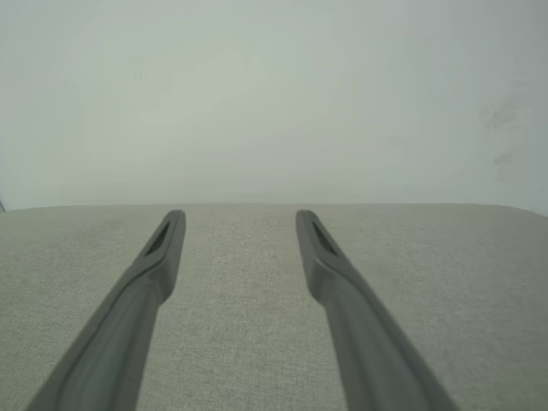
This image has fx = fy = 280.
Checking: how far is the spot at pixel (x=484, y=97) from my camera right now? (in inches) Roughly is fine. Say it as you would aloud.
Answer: twenty-two inches
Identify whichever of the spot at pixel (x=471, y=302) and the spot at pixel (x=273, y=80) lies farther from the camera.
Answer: the spot at pixel (x=273, y=80)
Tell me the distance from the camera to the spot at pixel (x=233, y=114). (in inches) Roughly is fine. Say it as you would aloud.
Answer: twenty-four inches
